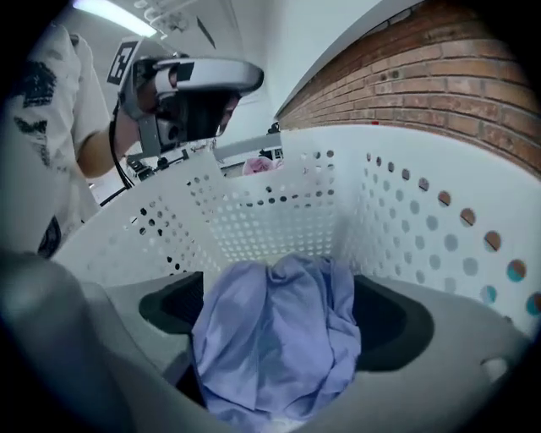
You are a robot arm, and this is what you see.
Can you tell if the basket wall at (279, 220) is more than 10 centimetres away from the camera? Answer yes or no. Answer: Yes.
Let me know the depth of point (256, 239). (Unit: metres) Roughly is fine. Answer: 0.20
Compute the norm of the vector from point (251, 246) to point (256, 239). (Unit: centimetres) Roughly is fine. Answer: 2
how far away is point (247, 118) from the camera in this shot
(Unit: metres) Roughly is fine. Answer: 3.29
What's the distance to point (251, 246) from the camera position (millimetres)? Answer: 203
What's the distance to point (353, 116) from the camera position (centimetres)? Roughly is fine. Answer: 60
